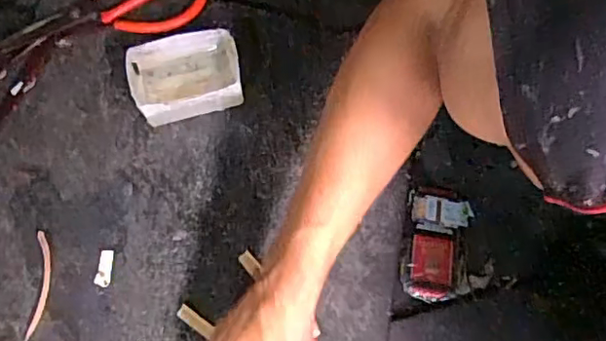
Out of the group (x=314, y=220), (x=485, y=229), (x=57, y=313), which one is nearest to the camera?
(x=314, y=220)

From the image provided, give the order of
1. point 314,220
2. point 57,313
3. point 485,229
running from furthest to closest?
1. point 485,229
2. point 57,313
3. point 314,220

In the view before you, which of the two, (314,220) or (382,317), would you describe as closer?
(314,220)

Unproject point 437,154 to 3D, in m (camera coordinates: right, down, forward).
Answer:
(0.133, -0.016, 0.563)

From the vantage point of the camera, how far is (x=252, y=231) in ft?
1.795

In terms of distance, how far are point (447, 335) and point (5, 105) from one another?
0.473 metres

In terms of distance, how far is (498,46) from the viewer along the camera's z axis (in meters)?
0.232

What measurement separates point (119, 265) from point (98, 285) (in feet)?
0.080

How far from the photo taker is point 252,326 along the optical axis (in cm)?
43.2

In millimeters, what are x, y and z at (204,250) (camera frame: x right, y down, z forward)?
(-91, 74, 543)

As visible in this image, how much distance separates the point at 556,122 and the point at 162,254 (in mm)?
402

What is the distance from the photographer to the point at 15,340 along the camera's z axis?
510 millimetres

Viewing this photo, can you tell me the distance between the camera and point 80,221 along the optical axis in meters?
0.542

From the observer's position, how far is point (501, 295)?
549mm

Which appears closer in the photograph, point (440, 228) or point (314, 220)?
point (314, 220)

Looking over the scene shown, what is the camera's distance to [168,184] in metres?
0.555

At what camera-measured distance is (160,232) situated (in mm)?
546

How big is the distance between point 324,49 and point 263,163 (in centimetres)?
13.5

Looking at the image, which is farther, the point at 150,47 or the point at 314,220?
the point at 150,47

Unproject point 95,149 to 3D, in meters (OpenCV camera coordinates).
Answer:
(-0.197, -0.021, 0.558)

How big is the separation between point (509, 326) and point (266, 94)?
12.58 inches

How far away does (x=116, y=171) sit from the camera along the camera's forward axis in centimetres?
55.4

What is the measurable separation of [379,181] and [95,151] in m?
0.285
